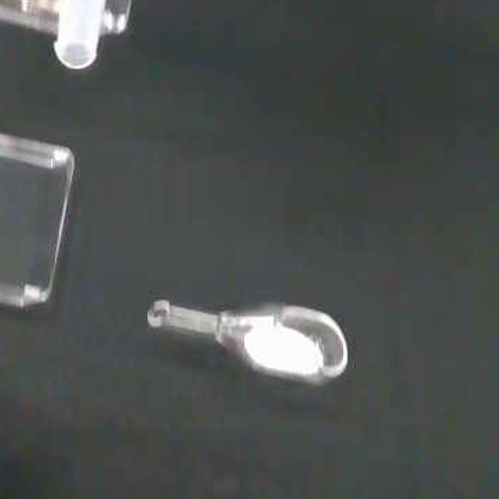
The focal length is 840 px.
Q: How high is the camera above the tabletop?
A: It's 0.382 m up.
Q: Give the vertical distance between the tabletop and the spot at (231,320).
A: Its height is 0.017 m.
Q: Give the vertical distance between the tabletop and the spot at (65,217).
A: Its height is 0.000 m.
